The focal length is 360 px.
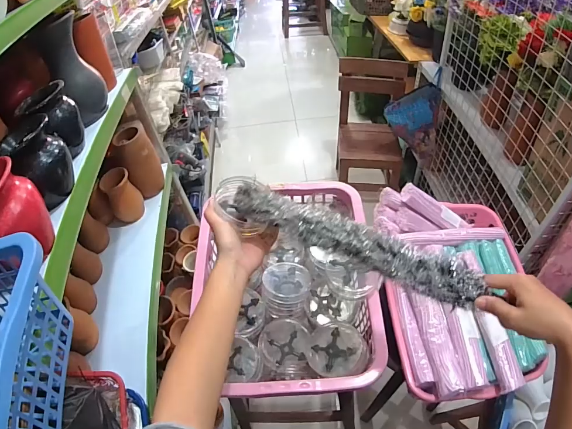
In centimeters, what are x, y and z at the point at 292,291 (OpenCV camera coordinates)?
(1.1, 13.9, 64.1)

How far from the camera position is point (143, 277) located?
3.061 feet

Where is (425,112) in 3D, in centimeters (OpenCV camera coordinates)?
(58.6, -44.7, 140.6)

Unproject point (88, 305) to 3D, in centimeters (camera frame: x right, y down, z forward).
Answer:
(-53.9, 23.4, 84.6)

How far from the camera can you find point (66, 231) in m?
0.54

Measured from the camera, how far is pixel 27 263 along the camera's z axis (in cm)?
30.0

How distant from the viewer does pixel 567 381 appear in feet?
0.80

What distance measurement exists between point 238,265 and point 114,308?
601mm

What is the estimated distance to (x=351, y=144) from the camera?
172.5 cm

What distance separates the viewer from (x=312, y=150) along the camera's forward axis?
2.22 m

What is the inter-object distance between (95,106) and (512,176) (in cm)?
118.8

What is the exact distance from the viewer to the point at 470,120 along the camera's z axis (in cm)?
118.0

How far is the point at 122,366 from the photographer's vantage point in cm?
75.3

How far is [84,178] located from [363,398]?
3.844 feet

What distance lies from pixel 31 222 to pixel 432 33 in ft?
5.71

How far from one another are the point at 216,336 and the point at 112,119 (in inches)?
24.73

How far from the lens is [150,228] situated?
104.2 centimetres
